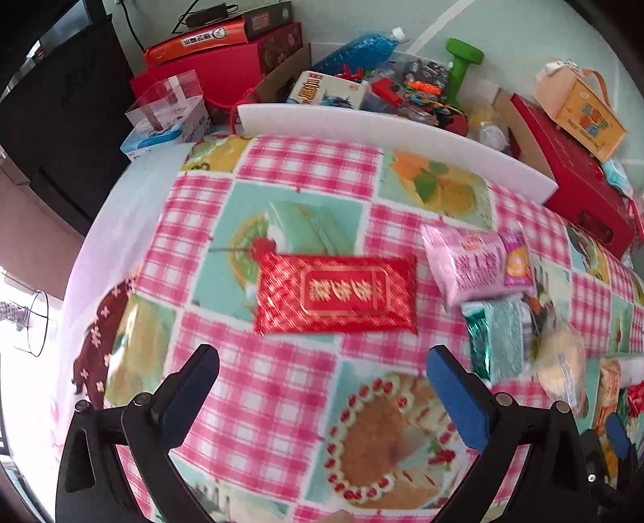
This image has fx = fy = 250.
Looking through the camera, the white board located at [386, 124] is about 21.5 centimeters away.
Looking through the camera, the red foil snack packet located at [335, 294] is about 17.0 centimeters away.
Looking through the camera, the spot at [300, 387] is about 15.8 centimeters away.
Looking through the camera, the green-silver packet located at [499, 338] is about 13.9 centimeters away.
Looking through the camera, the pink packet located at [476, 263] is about 14.8 centimeters away.
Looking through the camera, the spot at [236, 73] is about 27.2 centimeters away.
